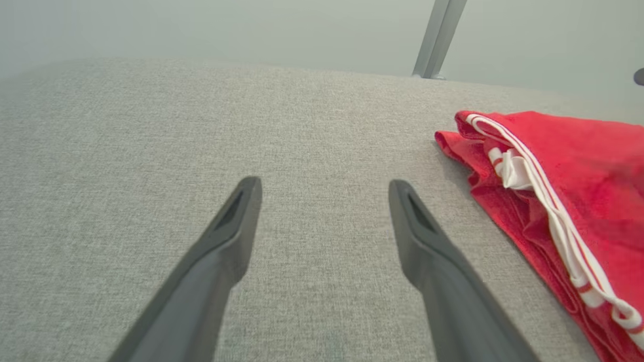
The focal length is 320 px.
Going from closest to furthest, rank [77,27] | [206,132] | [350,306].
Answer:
1. [350,306]
2. [206,132]
3. [77,27]

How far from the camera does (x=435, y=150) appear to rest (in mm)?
270

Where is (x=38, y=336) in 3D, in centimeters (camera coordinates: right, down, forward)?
(-12.7, 7.0, 13.7)

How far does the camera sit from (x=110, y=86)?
289mm

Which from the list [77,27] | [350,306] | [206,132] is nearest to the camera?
[350,306]

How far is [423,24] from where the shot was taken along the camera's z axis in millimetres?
660

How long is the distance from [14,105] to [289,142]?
0.786ft

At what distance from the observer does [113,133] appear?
23.9 cm

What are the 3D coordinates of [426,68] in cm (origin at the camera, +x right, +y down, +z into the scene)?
(23.3, -25.3, 71.1)

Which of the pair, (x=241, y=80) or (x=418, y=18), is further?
(x=418, y=18)

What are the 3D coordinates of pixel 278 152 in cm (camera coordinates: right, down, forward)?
(-3.3, -2.2, 24.4)

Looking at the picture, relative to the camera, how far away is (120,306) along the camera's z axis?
15.1cm

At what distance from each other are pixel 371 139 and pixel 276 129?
0.263ft

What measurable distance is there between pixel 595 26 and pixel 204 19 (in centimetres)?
83.5

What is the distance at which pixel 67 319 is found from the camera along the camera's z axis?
0.14 m

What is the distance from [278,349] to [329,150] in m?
0.15

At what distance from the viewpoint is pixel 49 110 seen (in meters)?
0.25

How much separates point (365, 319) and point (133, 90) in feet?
0.92

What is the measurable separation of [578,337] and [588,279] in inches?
1.30

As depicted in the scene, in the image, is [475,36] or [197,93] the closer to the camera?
[197,93]

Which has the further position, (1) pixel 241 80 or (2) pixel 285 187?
(1) pixel 241 80

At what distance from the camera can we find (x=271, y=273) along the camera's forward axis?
0.17m

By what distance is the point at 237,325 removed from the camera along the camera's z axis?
0.501 ft
